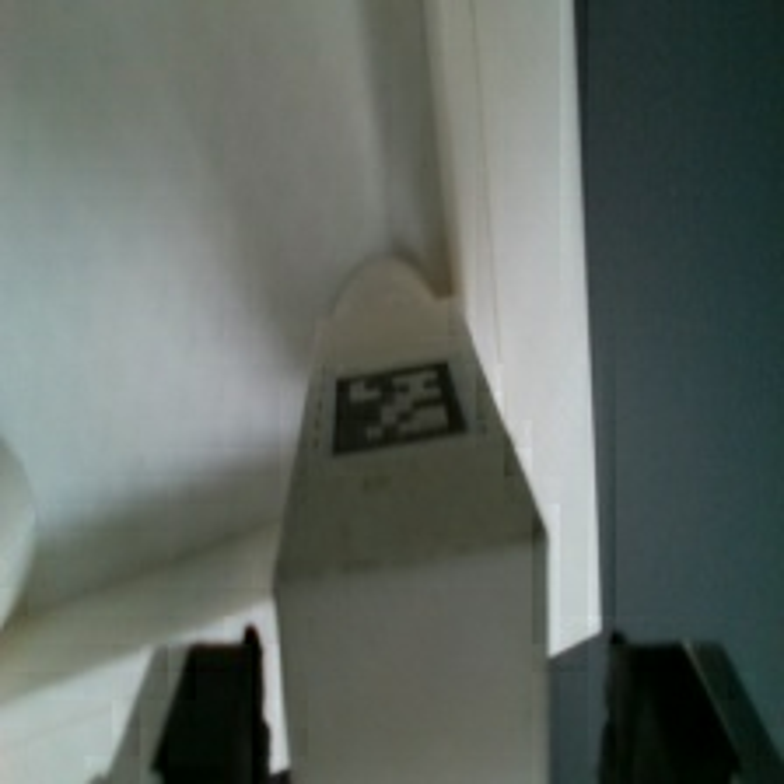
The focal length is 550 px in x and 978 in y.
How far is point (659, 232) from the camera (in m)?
0.155
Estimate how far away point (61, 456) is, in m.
0.148
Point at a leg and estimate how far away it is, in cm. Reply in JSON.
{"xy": [407, 526], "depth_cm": 7.0}
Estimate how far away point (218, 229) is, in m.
0.140
